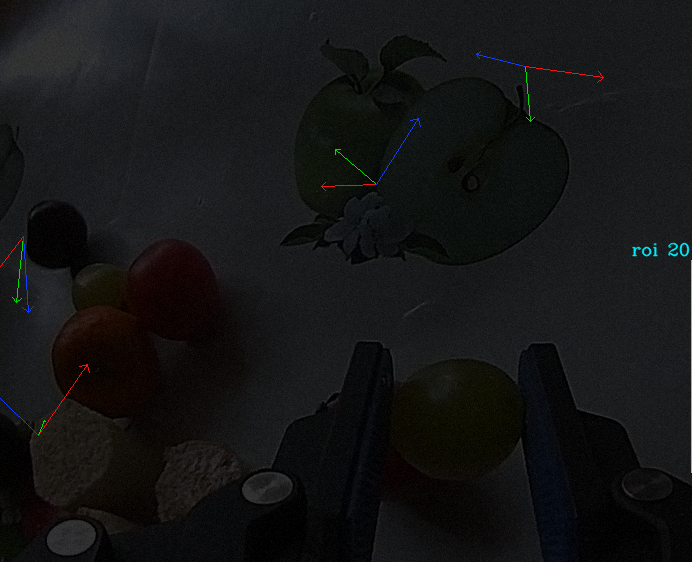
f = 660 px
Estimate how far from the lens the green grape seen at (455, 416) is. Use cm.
11.9
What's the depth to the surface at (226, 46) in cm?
25.0
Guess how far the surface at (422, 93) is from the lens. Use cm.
20.5
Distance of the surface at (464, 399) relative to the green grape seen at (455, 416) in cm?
0.4
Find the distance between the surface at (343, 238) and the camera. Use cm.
20.3
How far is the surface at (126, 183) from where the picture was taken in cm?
25.7
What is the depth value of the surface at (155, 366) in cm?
20.5
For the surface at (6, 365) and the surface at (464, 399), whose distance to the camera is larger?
surface at (6, 365)
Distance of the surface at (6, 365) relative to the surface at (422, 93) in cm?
20.3
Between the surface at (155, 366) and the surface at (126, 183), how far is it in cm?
8.8
